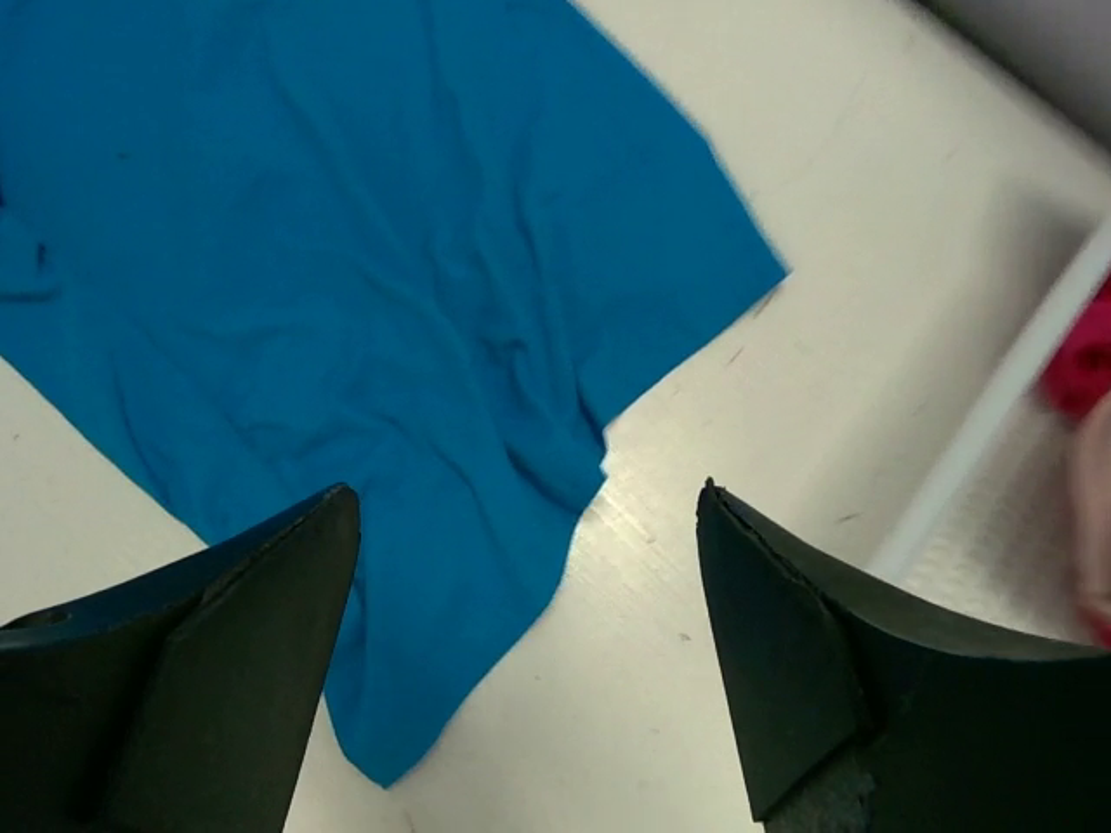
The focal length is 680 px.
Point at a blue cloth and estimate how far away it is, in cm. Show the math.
Pixel: (384, 247)
Endpoints: (116, 460), (604, 40)
Span in pixels = √((604 - 116)² + (460 - 40)²) = 644 px
True span ≈ 36.0 cm
Distance = focal length · true span / span in pixels = 680 · 36.0 / 644 = 38.0 cm
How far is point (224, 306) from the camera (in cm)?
36.0
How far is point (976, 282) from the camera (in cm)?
38.7
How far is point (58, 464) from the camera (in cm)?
34.6
